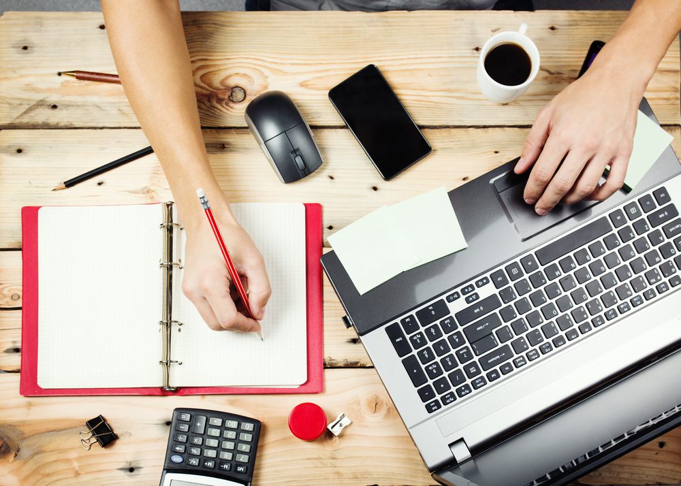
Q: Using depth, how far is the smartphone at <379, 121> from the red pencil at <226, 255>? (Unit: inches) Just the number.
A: 10
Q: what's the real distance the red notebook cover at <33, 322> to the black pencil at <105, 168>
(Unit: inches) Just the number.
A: 8
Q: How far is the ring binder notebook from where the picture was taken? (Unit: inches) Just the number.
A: 31
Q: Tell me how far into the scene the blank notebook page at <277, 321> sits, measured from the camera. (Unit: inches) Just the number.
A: 31
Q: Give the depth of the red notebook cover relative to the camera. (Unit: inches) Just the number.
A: 31
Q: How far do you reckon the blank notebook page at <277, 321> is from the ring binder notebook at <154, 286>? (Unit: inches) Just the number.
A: 6
